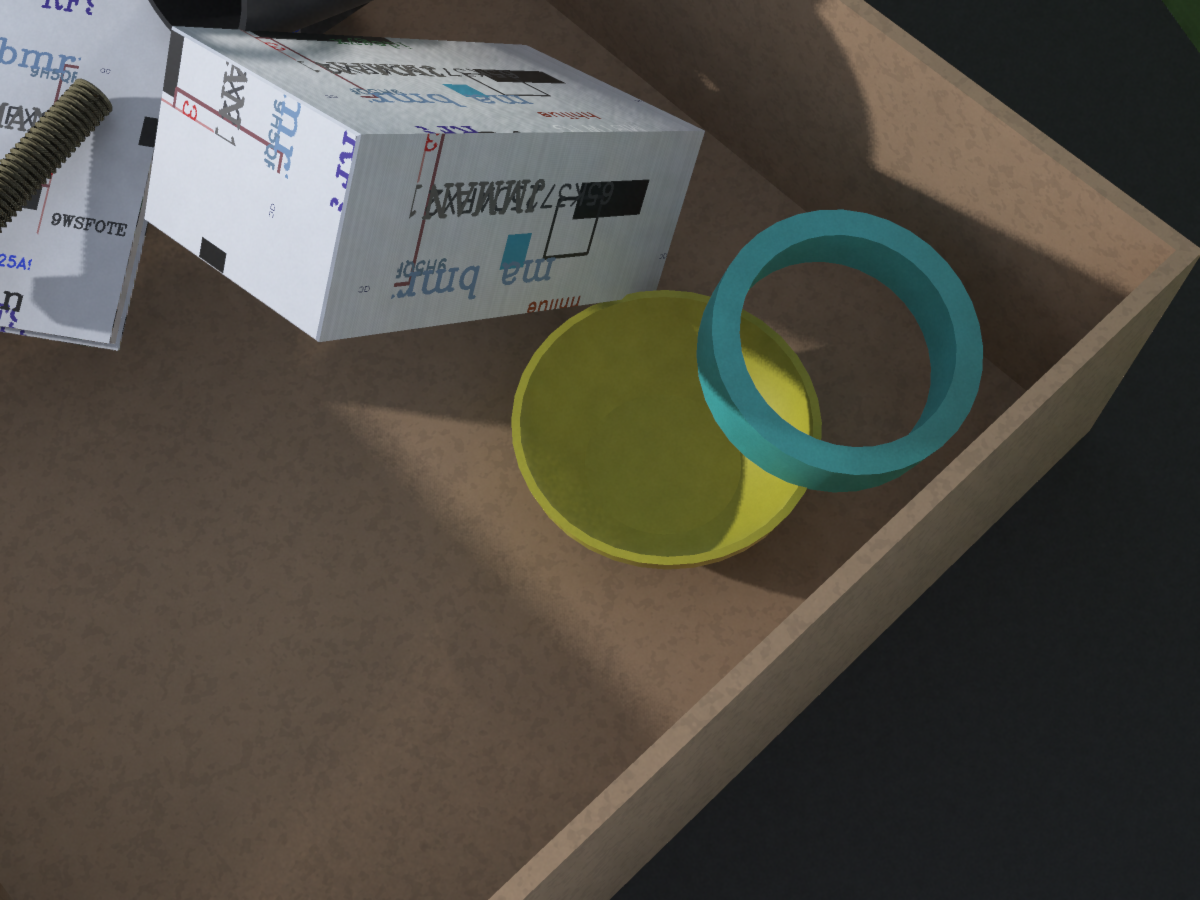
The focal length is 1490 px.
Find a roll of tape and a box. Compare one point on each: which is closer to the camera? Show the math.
Roll of tape: at (897, 271), depth ~ 52.4 cm
Box: at (411, 177), depth ~ 43.6 cm
Comparison: 43.6 < 52.4
Answer: box
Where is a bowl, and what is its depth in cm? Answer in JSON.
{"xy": [652, 434], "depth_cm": 55.7}
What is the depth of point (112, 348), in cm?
51.9
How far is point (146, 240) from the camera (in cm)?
60.2
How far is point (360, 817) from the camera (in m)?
0.497
